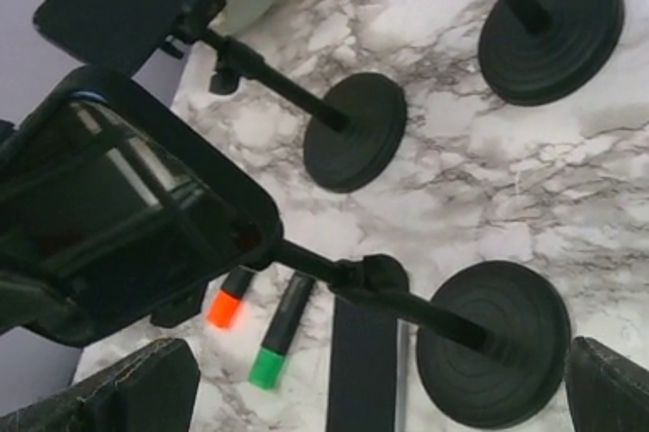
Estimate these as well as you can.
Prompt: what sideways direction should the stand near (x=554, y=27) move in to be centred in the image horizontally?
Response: left

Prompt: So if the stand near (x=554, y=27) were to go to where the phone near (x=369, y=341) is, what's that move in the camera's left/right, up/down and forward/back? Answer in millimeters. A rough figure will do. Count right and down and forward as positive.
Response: -133, 227, 32

